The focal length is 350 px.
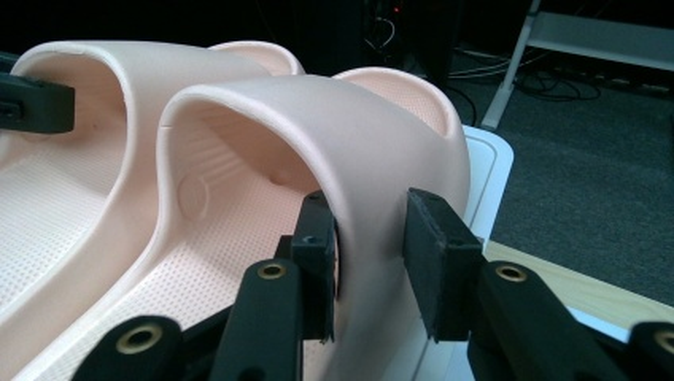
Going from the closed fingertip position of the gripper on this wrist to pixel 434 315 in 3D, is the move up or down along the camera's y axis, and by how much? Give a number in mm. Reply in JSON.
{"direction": "down", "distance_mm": 20}

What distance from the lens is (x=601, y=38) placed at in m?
1.434

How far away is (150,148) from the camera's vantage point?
0.127 meters

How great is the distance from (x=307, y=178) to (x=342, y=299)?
0.297 ft

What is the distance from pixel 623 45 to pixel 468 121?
0.659 meters

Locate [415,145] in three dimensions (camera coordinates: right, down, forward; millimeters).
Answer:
(28, -16, 124)

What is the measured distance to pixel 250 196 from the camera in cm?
14.9

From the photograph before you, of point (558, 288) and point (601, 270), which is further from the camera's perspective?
point (601, 270)

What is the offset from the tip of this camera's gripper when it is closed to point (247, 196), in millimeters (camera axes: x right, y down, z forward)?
(-47, -4, 36)

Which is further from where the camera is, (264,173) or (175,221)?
(264,173)

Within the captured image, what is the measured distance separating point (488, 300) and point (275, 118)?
0.059 meters

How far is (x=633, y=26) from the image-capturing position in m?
1.357

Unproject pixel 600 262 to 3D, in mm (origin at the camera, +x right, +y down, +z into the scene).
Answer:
(856, 236, 1113)

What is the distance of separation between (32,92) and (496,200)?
0.222m

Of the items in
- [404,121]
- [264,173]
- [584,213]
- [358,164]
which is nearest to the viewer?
[358,164]

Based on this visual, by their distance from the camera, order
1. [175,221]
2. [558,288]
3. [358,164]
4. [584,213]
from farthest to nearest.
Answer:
[584,213]
[558,288]
[175,221]
[358,164]

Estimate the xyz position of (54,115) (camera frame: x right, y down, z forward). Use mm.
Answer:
(-134, -36, 163)

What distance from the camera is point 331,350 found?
80 millimetres

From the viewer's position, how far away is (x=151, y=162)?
0.131m

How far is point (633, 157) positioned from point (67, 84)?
1836 mm

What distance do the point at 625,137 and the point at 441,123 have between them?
1.797m

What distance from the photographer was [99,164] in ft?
0.586

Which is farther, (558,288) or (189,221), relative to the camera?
(558,288)

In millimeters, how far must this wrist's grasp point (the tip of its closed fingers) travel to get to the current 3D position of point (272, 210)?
53

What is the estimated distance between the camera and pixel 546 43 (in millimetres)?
1551

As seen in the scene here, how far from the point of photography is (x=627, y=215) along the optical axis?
4.014 feet

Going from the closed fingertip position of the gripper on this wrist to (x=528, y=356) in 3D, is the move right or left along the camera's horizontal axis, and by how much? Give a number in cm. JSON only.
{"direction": "right", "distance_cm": 1.9}
